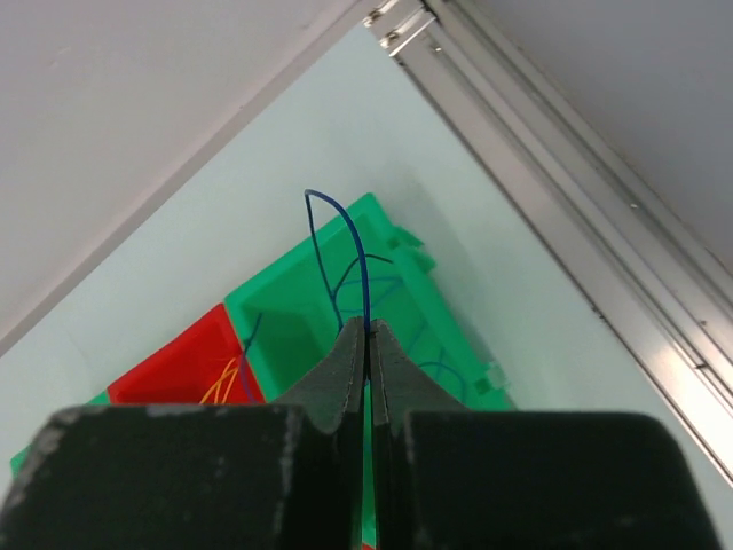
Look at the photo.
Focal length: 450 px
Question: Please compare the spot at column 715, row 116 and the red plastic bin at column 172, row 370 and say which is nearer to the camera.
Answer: Pretty sure it's the spot at column 715, row 116.

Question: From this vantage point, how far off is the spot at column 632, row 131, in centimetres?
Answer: Approximately 26.7 centimetres.

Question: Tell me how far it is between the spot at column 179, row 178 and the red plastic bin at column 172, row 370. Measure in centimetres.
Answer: It comes to 20.8 centimetres.

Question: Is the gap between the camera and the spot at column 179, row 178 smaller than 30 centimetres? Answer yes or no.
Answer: No

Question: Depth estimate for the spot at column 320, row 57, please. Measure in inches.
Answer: 15.5 inches or so.

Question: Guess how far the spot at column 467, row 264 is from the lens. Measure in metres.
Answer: I'd say 0.310 metres.

